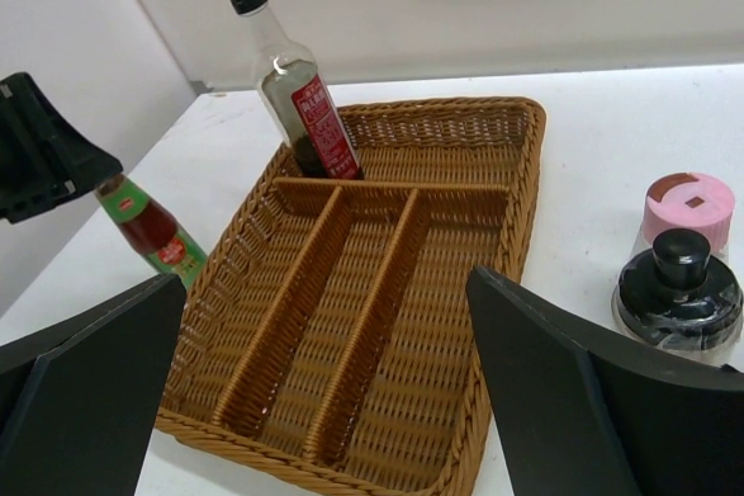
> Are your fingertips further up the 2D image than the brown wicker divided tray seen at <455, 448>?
Yes.
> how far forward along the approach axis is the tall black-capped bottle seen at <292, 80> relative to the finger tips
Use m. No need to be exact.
Ignoring sideways offset, the tall black-capped bottle seen at <292, 80> is ahead of the fingertips along the gripper's axis by 0.31 m.
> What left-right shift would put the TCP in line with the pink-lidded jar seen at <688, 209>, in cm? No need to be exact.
Compared with the fingertips, the pink-lidded jar seen at <688, 209> sits off to the side by 22 cm to the right.
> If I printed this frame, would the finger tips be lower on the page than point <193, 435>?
No.
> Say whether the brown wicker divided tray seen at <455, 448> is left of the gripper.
no
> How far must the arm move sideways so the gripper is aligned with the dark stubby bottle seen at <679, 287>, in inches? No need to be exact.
The horizontal offset in the image from the tool tip to the dark stubby bottle seen at <679, 287> is 7 in to the right.
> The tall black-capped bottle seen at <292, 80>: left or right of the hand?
The side of the gripper that the tall black-capped bottle seen at <292, 80> is on is the left.
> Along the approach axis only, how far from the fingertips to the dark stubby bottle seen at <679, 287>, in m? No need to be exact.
Only counting the approach direction, the dark stubby bottle seen at <679, 287> is forward of the fingertip plane by 0.05 m.
